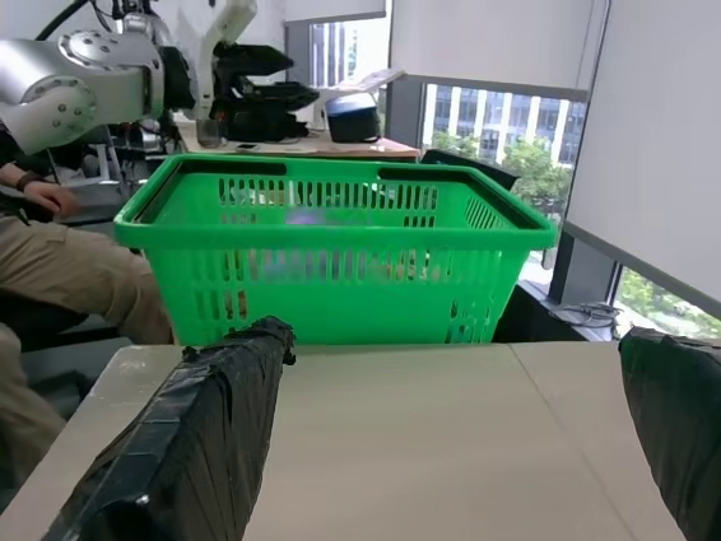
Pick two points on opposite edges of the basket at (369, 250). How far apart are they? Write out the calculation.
Actual size ≈ 32.6 cm
Endpoints: (143, 250), (530, 250)
Size in pixels = 530 - 143 = 387 px
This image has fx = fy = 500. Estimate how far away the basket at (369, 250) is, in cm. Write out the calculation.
Depth = focal length × actual size / size in pixels = 500 × 32.6 / 387 = 42.1 cm
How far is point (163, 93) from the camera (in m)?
0.418
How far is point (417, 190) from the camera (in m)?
0.687
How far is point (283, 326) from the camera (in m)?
0.104
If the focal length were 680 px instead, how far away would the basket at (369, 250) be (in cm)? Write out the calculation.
Depth = focal length × actual size / size in pixels = 680 × 32.6 / 387 = 57.3 cm
